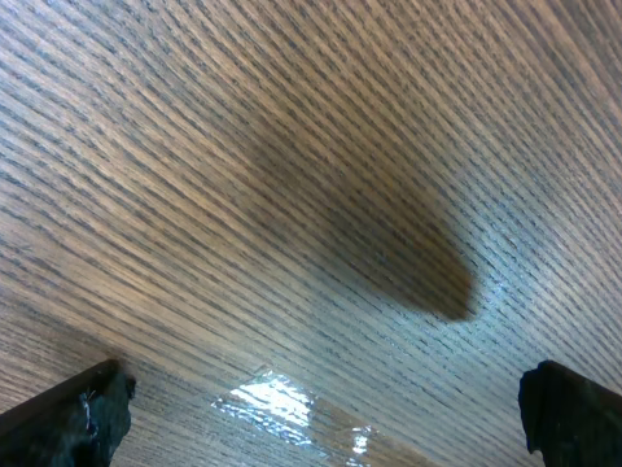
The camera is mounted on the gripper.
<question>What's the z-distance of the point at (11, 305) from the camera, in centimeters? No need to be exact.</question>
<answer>9</answer>
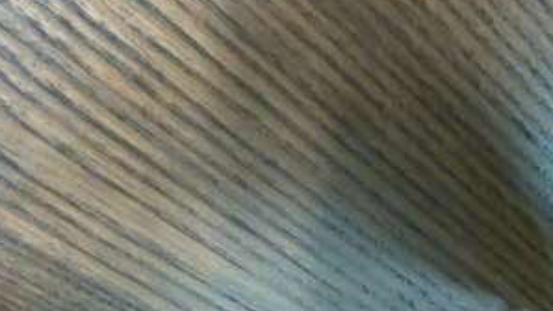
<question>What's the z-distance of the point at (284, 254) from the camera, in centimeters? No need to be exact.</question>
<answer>9</answer>
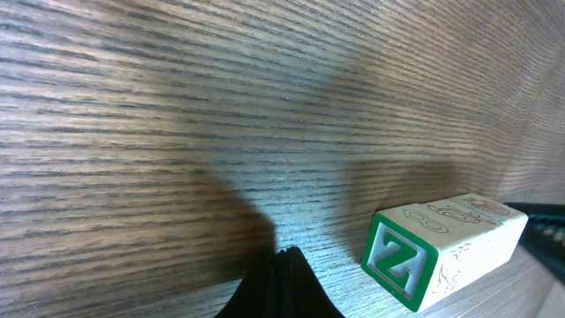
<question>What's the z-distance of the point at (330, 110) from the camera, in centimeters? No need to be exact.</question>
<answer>9</answer>
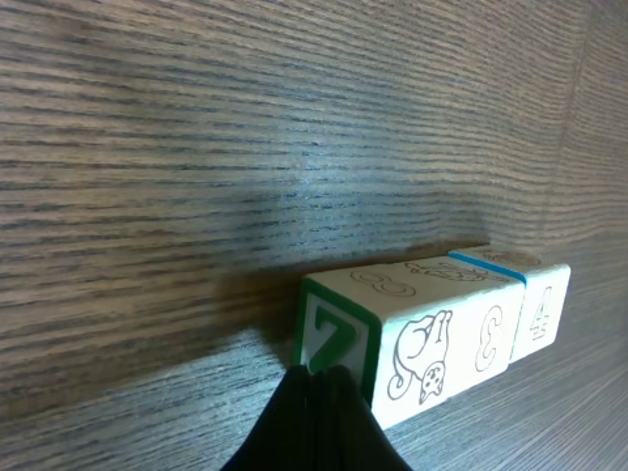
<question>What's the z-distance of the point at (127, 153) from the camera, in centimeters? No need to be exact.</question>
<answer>8</answer>
